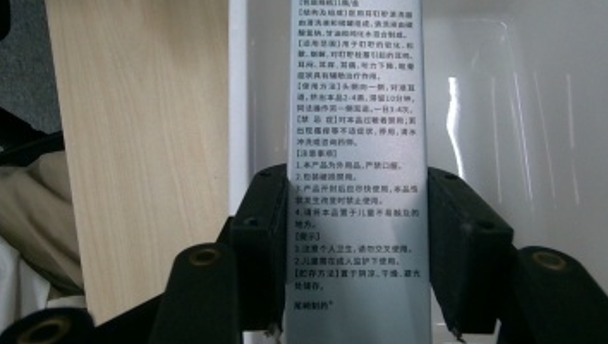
Range to the spot at (557, 138)? Give it in centimetres.
Answer:
23.3 cm
Is the spot at (567, 138) farther from the camera than the spot at (291, 289)? Reply YES or NO.
Answer:
YES
From the camera's viewpoint, is the spot at (437, 117) closer in than the spot at (251, 47)? Reply YES or NO.
Answer:
NO
